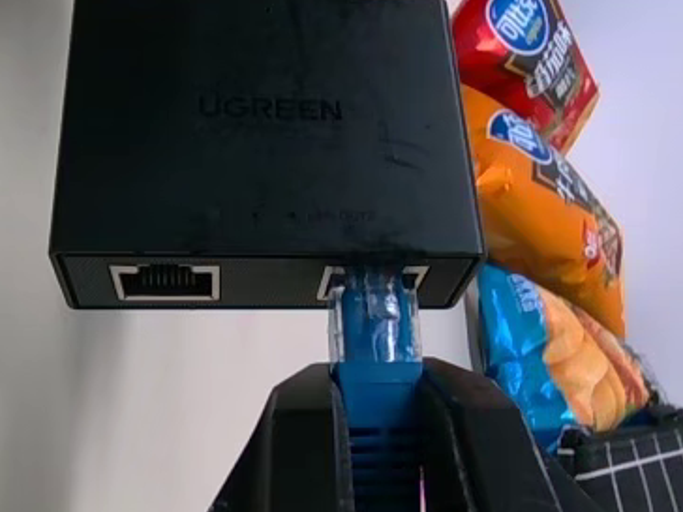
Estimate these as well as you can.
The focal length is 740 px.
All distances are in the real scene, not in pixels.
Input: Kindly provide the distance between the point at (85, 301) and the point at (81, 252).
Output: 1.6 cm
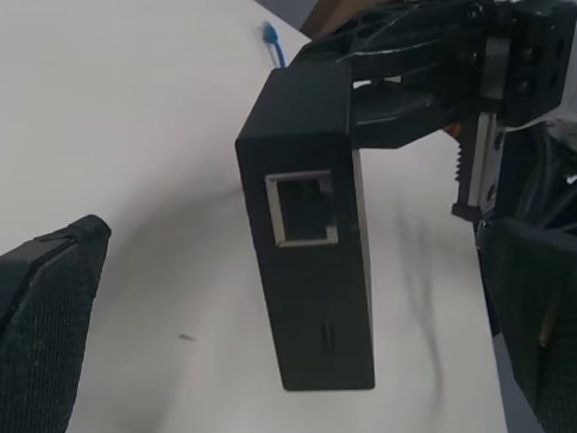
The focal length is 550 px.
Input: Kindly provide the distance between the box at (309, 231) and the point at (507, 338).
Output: 3.7 cm
